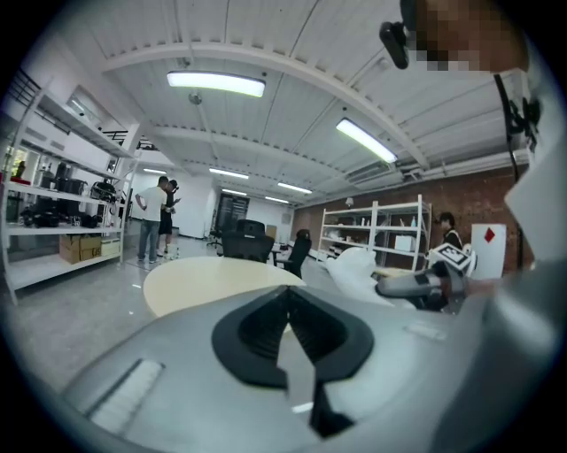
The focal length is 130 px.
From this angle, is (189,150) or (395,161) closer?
(395,161)

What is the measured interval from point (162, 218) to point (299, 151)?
2.692m

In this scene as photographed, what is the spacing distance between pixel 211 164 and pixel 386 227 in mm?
4150

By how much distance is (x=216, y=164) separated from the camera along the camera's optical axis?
3.106 meters

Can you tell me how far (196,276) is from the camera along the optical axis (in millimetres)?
538

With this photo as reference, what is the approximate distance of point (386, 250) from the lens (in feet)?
5.612

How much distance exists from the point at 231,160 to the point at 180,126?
4.500ft

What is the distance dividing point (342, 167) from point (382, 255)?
1881mm

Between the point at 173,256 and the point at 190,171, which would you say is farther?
the point at 190,171

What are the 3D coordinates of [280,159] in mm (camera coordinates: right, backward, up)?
(-80, -2613, 1311)

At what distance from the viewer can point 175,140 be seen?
1.984m

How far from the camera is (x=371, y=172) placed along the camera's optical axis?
6.672 ft

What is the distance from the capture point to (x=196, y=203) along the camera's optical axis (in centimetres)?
367.8

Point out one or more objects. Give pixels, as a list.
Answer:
- soap dish [354, 269]

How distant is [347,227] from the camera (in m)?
2.666

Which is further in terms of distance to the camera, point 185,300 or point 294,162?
point 294,162

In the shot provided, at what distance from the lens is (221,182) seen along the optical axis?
3918mm

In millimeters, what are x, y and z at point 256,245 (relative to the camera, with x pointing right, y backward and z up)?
(-213, -1000, -175)
